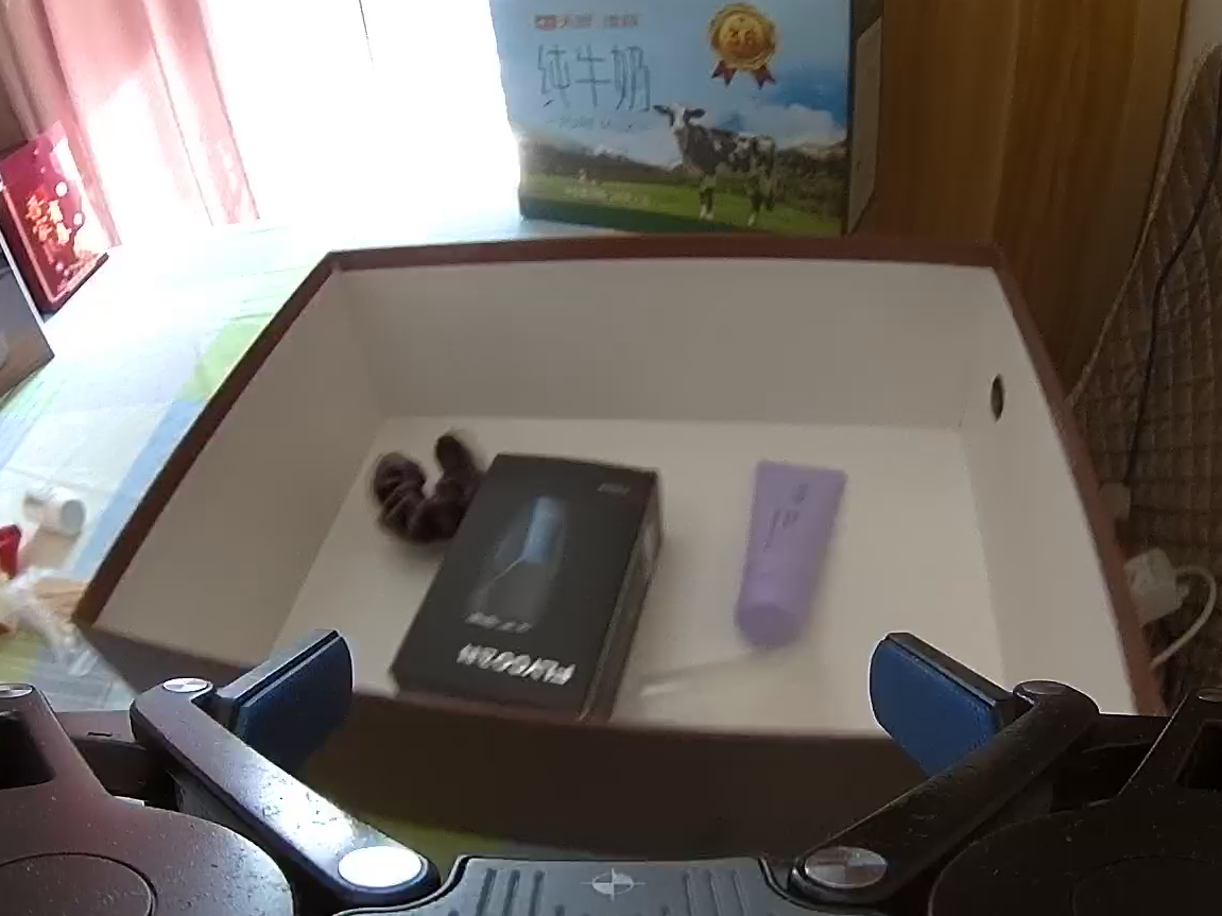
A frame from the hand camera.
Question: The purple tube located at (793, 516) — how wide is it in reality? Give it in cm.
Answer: 3.5 centimetres

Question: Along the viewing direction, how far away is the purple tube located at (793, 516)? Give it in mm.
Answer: 355 millimetres

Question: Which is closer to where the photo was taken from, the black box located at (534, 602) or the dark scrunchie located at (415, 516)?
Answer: the black box

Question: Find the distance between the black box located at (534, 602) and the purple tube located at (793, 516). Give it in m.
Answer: 0.127 metres

